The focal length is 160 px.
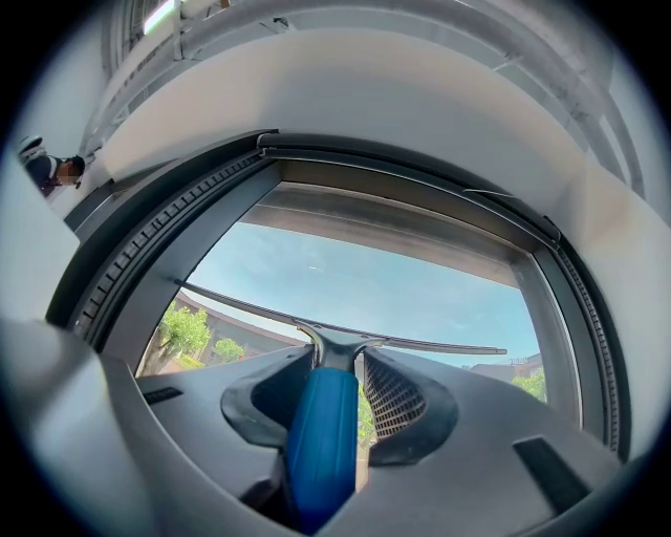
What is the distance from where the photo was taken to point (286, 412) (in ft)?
0.218

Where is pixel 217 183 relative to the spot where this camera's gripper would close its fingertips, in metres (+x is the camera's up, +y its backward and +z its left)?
(0.179, -0.073, 0.170)

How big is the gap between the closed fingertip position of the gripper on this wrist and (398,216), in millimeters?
352

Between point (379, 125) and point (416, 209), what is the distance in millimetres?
213

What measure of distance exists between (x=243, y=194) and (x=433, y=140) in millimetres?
416

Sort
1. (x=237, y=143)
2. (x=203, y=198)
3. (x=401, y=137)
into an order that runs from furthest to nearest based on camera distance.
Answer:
1. (x=401, y=137)
2. (x=237, y=143)
3. (x=203, y=198)

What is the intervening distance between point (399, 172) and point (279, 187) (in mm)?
265

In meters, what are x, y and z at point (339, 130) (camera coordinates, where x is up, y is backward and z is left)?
(0.331, -0.305, 0.001)

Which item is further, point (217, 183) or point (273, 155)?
point (273, 155)

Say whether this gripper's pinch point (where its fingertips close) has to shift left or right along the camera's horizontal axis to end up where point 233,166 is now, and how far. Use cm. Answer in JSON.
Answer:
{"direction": "left", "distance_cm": 16.4}

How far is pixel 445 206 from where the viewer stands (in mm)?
294

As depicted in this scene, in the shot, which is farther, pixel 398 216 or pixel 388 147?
pixel 398 216

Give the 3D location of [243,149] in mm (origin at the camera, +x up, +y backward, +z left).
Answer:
(227, -229, 180)

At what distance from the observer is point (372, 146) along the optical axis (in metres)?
0.240

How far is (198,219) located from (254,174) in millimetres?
137

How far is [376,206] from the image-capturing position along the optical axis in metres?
0.353

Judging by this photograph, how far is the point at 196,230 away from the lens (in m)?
0.161

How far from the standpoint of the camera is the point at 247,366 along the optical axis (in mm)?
63

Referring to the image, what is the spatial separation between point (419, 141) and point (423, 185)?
0.138 meters

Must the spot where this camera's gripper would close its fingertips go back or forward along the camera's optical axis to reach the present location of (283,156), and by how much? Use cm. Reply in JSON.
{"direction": "forward", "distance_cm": 13.4}

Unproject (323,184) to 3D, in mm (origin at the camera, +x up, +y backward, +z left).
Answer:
(191, -326, 35)

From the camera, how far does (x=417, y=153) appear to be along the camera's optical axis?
245 millimetres

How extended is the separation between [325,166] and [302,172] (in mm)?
55

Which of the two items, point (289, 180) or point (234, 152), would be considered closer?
point (234, 152)

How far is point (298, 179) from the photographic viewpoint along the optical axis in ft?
1.072

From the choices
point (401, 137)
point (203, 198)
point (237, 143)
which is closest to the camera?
point (203, 198)

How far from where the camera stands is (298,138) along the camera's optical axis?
243 mm
